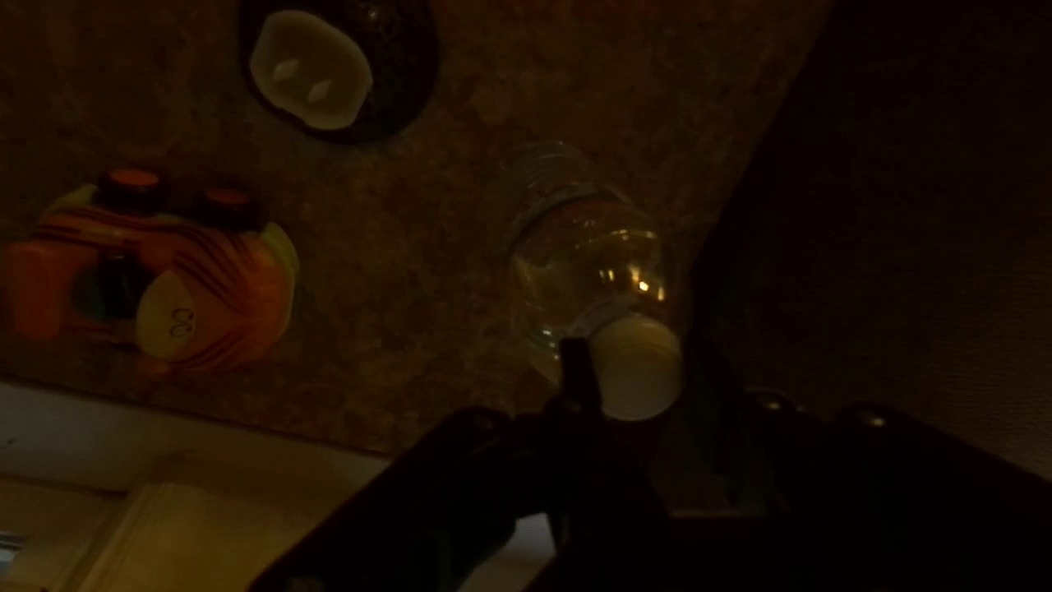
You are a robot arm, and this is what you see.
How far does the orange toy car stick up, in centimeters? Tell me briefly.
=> I'd say 6.8 cm.
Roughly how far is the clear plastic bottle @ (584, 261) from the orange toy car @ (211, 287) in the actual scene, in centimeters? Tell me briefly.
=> Around 19.6 cm.
